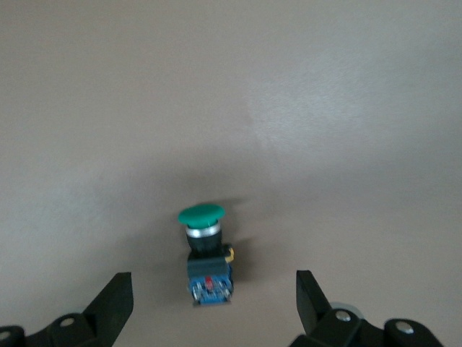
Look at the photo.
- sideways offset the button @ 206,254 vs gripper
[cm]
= left 1.0
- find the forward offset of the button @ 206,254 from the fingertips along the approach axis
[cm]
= 6.9
